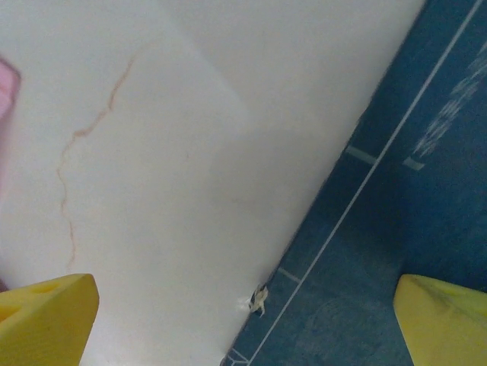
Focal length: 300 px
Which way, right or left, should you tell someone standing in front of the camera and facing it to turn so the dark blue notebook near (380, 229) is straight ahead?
left
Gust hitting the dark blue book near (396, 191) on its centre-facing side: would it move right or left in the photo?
right
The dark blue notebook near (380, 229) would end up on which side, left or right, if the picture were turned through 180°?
left
